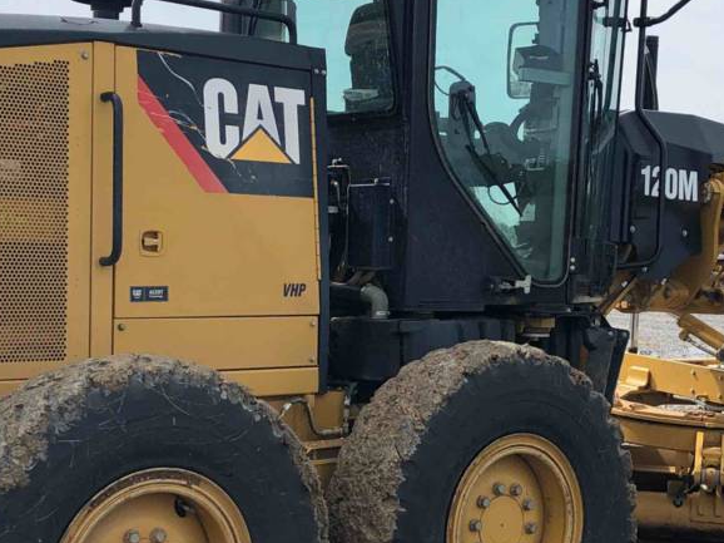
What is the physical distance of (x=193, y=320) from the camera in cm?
427

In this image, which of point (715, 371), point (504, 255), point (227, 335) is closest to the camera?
point (227, 335)

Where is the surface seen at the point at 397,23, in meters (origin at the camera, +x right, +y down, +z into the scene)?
(0.14, -0.92, 4.91)

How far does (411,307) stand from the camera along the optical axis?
4.97 metres

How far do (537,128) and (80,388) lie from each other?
2.47 metres

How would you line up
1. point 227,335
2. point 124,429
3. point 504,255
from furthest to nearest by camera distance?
point 504,255 → point 227,335 → point 124,429

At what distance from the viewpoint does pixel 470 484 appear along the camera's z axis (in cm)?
438

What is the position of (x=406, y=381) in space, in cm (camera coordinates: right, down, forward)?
(15, 37, 436)

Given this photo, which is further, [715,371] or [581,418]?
[715,371]

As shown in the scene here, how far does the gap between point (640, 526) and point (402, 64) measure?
2.87 meters

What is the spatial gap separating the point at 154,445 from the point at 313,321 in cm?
114

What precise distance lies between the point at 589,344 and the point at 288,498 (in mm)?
2211

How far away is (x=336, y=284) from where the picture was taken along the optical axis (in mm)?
5029

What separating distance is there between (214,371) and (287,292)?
2.49 ft

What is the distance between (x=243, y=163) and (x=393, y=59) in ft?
2.88

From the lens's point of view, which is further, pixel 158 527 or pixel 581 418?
pixel 581 418

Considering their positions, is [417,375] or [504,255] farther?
[504,255]

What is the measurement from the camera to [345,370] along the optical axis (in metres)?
4.94

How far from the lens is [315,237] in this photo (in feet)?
15.1

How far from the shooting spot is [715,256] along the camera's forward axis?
6.60m

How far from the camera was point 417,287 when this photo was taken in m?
4.96

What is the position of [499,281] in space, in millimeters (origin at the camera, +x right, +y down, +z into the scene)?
(549, 40, 5195)

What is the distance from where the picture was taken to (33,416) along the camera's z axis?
345 centimetres
